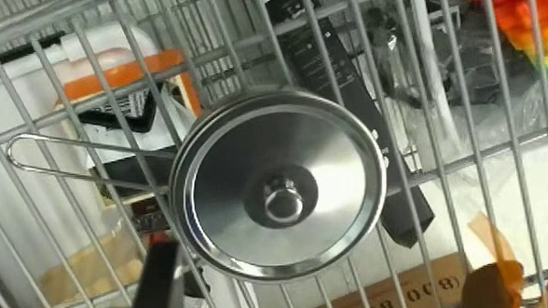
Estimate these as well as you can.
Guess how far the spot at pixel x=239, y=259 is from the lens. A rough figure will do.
about 13 inches

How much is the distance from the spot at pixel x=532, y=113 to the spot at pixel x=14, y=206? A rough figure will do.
about 24 inches

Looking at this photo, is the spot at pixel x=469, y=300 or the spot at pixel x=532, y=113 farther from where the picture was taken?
the spot at pixel x=532, y=113

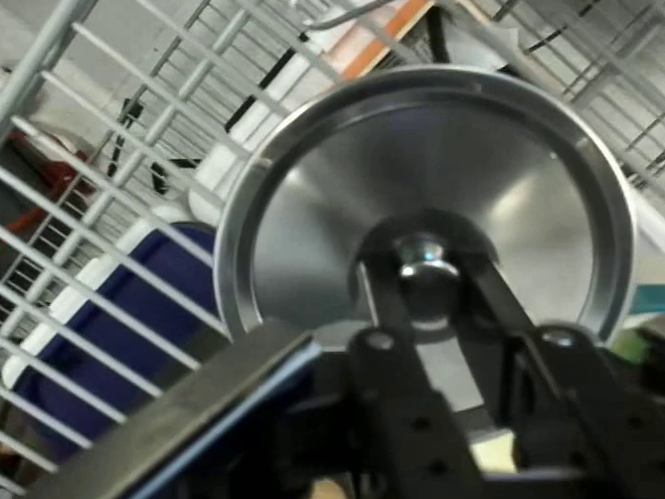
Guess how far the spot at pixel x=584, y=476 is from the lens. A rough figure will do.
about 4 inches

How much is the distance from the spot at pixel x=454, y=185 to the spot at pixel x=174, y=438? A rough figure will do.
about 4 inches

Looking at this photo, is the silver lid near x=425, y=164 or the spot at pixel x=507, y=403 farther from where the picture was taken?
the silver lid near x=425, y=164

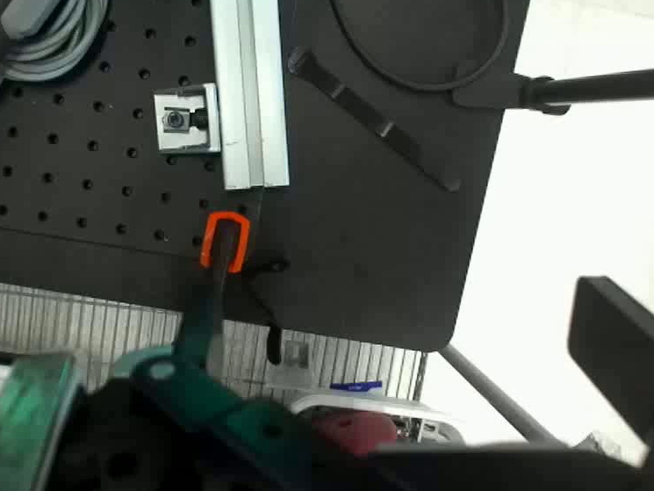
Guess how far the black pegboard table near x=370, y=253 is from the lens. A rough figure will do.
about 18 inches

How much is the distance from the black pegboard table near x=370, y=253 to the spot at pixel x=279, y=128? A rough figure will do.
about 4 inches

